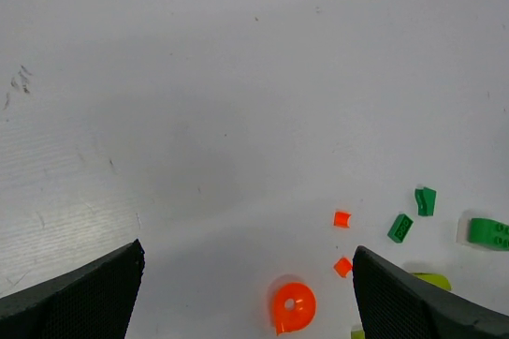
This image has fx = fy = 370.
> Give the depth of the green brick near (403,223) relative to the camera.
approximately 17.0in
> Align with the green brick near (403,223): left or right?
right
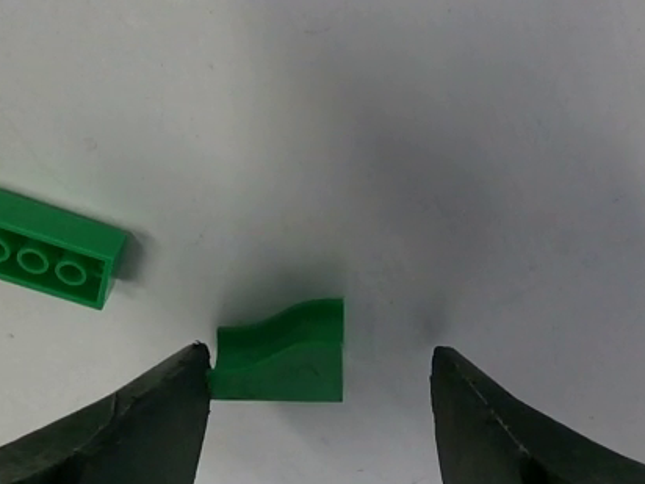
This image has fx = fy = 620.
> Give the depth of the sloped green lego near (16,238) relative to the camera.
approximately 5.0in
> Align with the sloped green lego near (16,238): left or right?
left
